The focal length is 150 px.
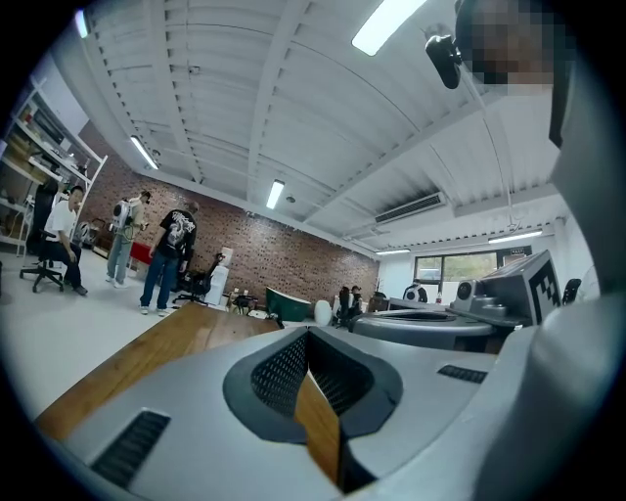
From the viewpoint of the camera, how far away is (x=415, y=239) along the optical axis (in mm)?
3928

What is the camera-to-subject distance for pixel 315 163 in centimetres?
226.1

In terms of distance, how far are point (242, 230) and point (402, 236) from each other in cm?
452.6

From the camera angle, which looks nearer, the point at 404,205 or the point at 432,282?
the point at 404,205

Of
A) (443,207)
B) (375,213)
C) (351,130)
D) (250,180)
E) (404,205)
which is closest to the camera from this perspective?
(351,130)

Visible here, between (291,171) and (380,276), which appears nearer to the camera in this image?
(291,171)

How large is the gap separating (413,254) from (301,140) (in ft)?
15.635

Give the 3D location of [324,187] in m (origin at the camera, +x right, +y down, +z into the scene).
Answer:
(0.221, -1.254, 2.815)

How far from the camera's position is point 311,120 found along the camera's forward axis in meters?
1.499

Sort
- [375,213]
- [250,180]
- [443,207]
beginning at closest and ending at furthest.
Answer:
1. [443,207]
2. [250,180]
3. [375,213]

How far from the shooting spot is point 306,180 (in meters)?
2.687

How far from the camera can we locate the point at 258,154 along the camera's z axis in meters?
2.210

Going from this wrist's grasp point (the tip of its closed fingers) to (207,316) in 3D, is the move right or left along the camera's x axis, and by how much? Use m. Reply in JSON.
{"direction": "left", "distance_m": 0.596}

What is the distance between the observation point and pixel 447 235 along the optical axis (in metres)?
3.155

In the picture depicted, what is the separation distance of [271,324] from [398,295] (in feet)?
15.983

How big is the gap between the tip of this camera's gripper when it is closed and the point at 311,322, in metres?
3.987

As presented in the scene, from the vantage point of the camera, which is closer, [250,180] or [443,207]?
[443,207]

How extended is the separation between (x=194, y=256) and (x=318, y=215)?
333.1cm

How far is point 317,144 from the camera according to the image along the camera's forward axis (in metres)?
1.860

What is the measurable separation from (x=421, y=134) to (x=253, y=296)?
169.55 inches

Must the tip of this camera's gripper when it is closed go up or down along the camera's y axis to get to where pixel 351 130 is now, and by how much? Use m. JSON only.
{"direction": "up", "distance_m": 1.553}

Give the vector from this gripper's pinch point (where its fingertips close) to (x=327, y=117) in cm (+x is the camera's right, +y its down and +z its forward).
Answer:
(16.0, -164.9, 131.3)

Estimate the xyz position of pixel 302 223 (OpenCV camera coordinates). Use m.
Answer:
(-0.312, -0.779, 4.314)

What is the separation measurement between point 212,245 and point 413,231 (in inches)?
205.25

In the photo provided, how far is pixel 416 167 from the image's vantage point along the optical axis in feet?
5.632

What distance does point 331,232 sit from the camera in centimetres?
464.5

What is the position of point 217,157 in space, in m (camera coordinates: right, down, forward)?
(-1.948, -1.895, 2.399)
